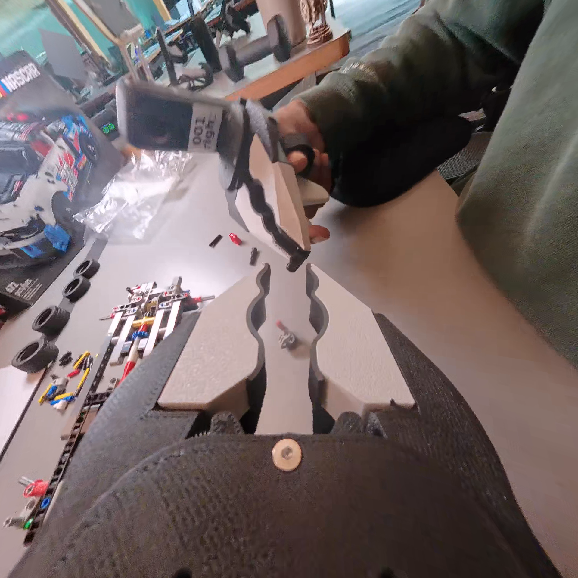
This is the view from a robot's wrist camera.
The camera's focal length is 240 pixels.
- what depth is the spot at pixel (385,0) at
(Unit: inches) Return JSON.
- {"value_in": 115.5}
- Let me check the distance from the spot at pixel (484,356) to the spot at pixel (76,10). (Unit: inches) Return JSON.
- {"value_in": 266.8}
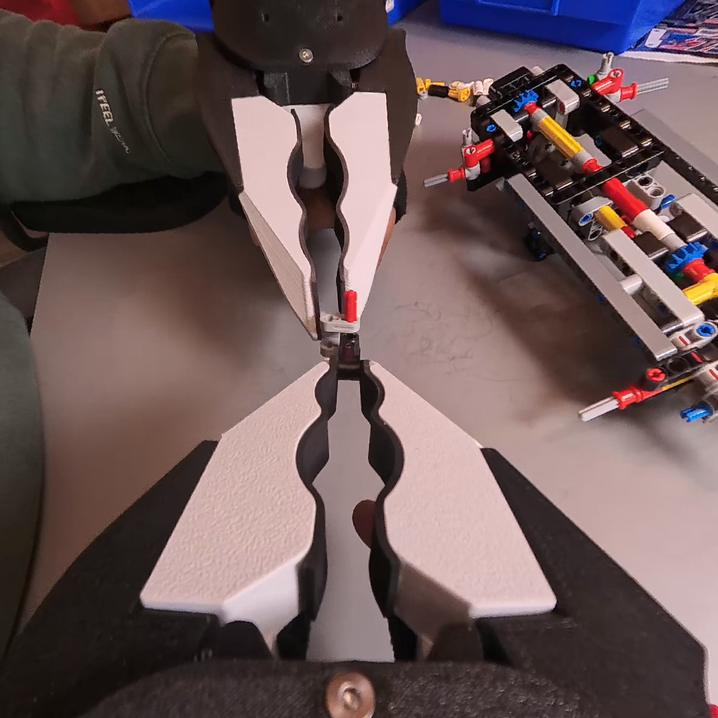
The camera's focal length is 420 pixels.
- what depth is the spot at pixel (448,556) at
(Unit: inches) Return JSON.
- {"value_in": 2.7}
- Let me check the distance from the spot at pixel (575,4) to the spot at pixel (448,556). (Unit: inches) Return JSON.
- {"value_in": 17.8}
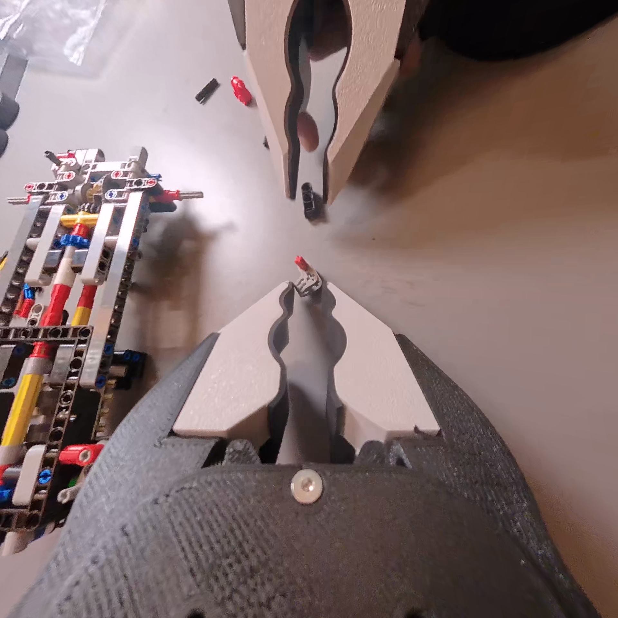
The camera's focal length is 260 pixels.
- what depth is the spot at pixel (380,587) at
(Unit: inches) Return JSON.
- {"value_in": 1.5}
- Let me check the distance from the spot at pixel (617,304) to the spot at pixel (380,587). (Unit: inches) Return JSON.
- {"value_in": 6.3}
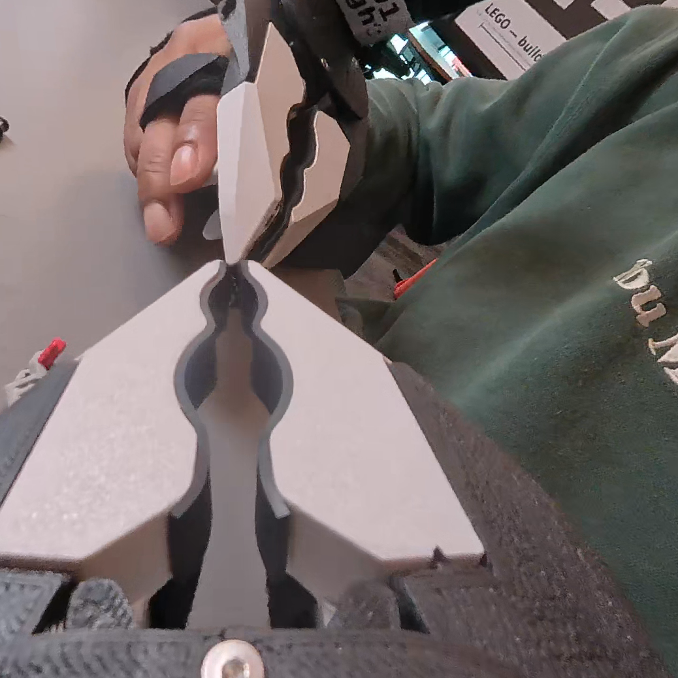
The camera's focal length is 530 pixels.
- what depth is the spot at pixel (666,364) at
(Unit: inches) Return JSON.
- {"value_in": 10.1}
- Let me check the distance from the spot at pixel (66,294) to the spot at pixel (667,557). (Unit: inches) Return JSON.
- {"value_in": 9.8}
